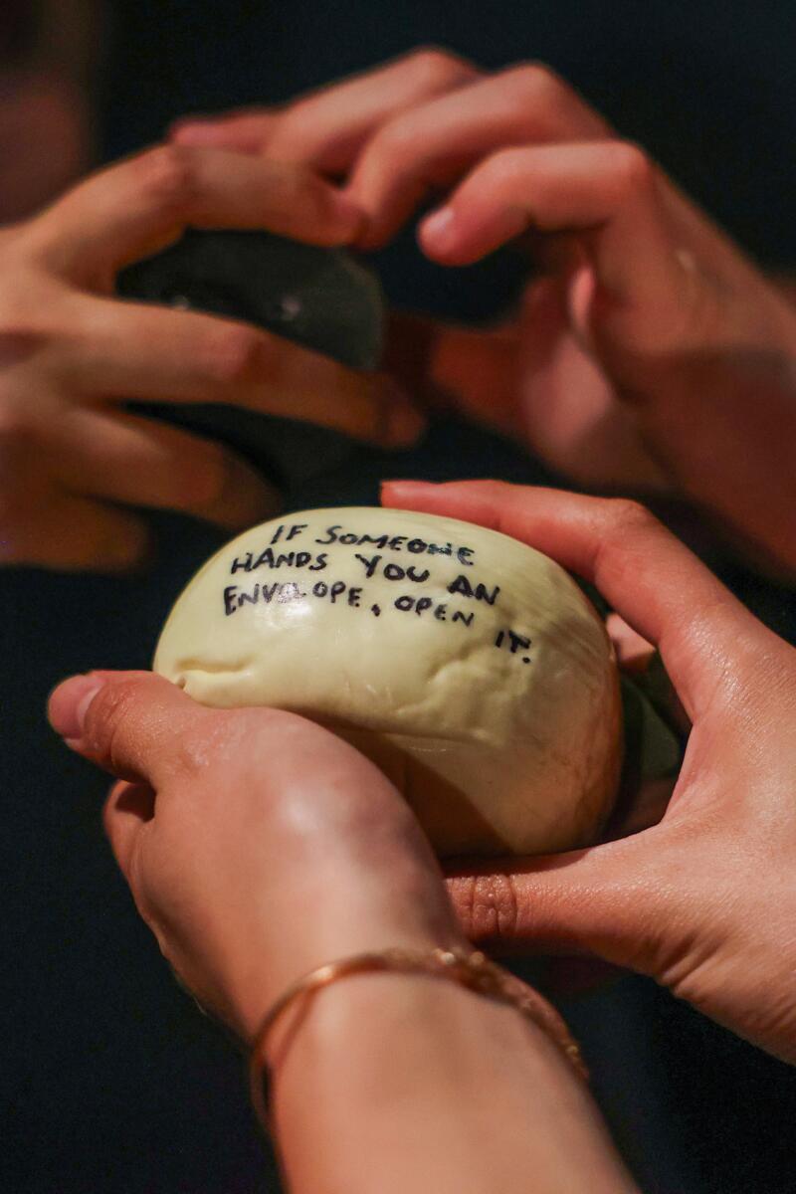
**How far is it from the gold bracelet near (417, 963) over to the cream colored rock near (419, 665)? [mm]**
About 73 mm

